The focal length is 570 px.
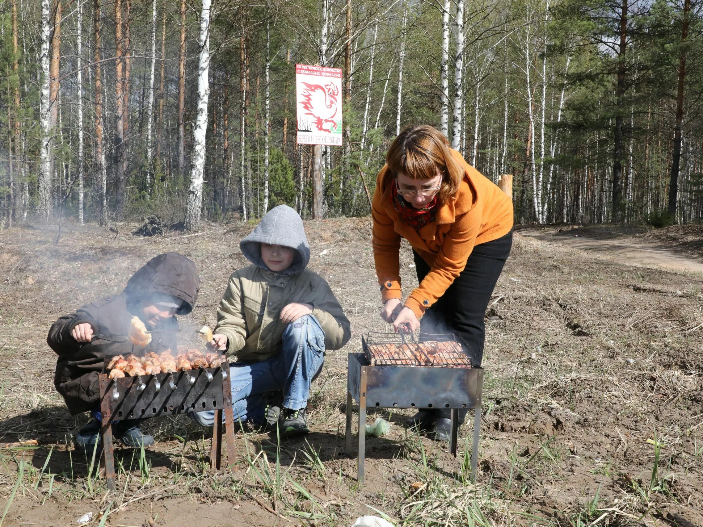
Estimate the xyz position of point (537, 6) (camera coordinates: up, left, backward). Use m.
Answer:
(10.91, -7.90, -24.06)

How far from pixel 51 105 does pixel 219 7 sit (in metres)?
4.78

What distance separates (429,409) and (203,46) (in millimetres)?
11872

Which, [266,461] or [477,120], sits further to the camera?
[477,120]

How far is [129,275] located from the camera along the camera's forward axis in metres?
8.03

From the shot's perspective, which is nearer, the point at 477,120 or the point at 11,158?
the point at 11,158

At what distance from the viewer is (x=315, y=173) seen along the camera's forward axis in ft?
45.5

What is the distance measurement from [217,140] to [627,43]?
21414 millimetres

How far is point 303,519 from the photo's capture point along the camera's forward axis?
235 cm

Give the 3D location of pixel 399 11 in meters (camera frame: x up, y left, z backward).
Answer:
(8.92, -1.69, -20.19)

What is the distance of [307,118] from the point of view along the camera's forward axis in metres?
11.4

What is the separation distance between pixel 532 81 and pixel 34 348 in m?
27.4

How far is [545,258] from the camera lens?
1128cm

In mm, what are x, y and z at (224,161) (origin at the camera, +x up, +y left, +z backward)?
(4704, 5820, -26382)

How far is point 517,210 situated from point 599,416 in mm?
26528

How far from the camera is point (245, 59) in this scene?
22143 mm

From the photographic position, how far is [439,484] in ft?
8.40

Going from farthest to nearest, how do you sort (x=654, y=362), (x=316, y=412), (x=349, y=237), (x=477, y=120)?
(x=477, y=120) > (x=349, y=237) > (x=654, y=362) > (x=316, y=412)

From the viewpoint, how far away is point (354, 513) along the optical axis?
2397 mm

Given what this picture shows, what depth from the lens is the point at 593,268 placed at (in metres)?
9.86

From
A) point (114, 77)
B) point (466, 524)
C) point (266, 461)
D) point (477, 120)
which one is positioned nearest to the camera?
point (466, 524)

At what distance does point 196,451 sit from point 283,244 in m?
1.16

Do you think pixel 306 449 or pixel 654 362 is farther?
pixel 654 362
